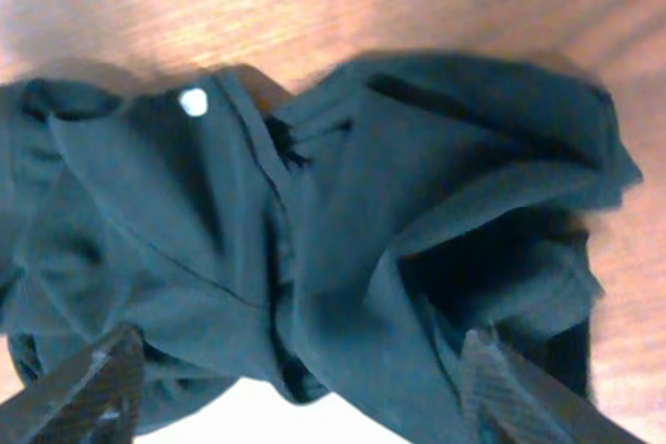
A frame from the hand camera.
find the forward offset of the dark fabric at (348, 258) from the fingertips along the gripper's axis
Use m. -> 0.115 metres
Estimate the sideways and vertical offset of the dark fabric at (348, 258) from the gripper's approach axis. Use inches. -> 0.8 inches to the right, 2.0 inches down
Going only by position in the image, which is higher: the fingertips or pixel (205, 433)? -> the fingertips
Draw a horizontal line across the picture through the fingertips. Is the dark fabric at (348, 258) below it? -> no
